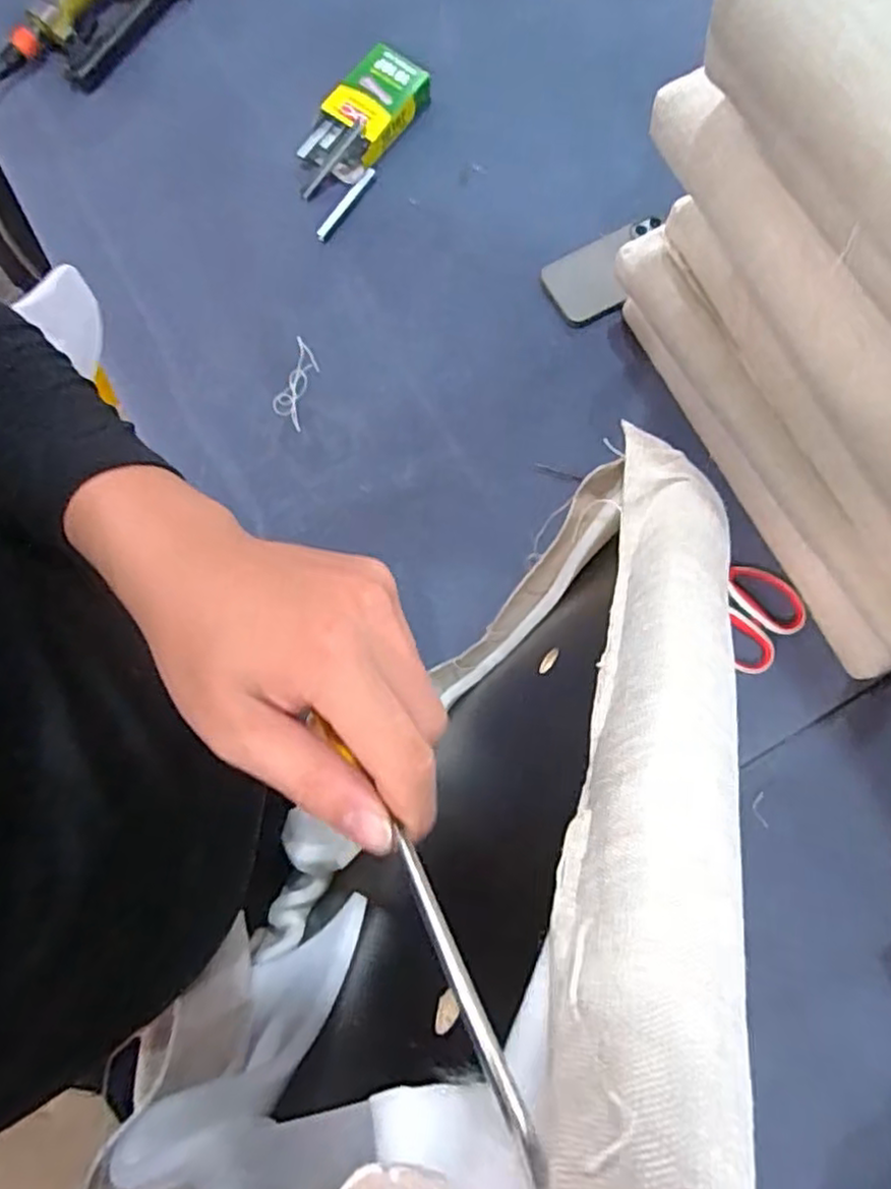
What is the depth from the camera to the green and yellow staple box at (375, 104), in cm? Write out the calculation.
Edge pixels: (429, 85), (360, 157)
Physical span parallel to the image plane ≈ 11.4 cm
Span in pixels = sqrt((429 - 360)^2 + (157 - 85)^2) = 100 px
Focal length ≈ 700 px
Depth = focal length * physical span / span in pixels = 700 * 11.4 / 100 = 79.8 cm
